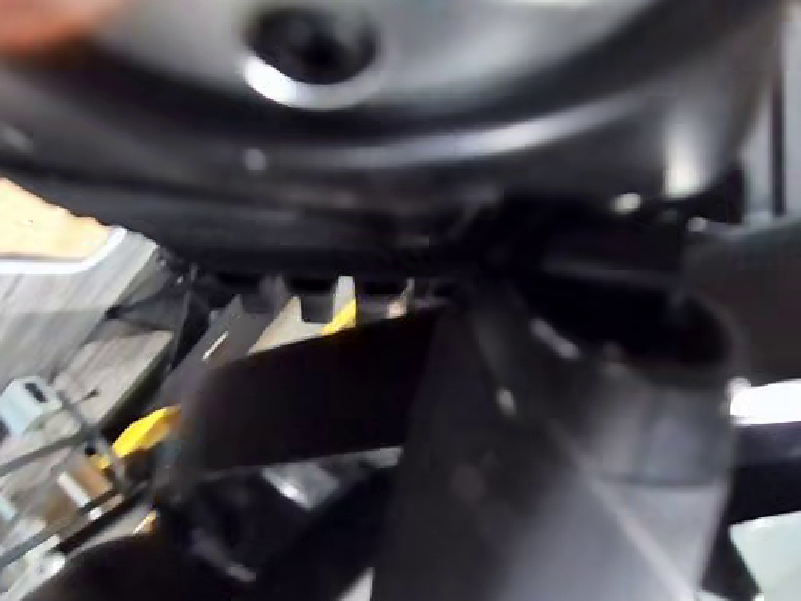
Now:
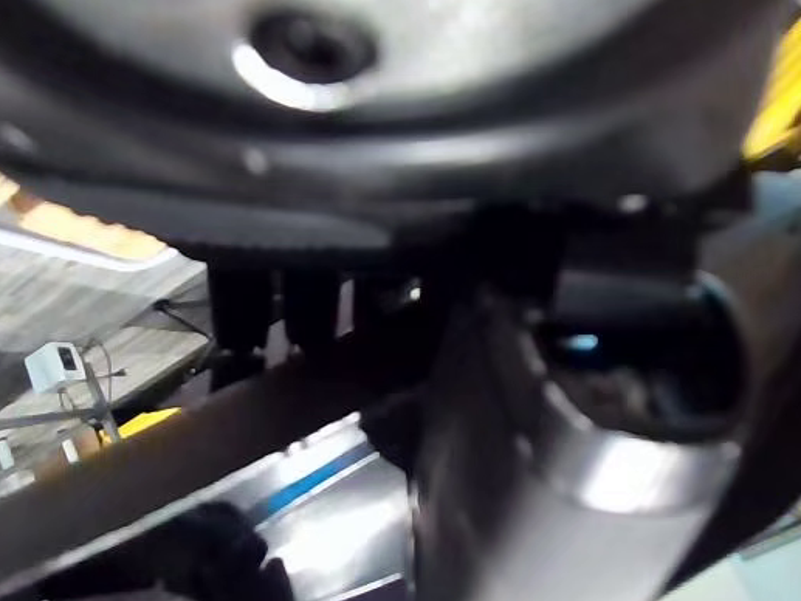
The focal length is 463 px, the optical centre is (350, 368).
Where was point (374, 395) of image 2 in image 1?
moved
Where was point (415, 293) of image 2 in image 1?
hidden
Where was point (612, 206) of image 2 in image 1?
on the gripper
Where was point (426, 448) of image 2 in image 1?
on the gripper
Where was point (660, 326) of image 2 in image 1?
on the gripper
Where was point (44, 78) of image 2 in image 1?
on the gripper
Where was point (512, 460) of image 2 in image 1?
on the gripper
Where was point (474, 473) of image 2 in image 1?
on the gripper
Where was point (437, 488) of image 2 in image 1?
on the gripper
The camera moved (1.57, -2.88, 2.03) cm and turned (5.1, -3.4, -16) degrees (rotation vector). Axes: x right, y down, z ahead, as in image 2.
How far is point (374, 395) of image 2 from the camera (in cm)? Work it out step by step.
Match in image 1: it moved, so can't triangulate
Estimated depth: about 7.8 cm
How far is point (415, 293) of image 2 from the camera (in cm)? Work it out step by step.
Match in image 1: hidden, so can't triangulate
Estimated depth: about 11.3 cm
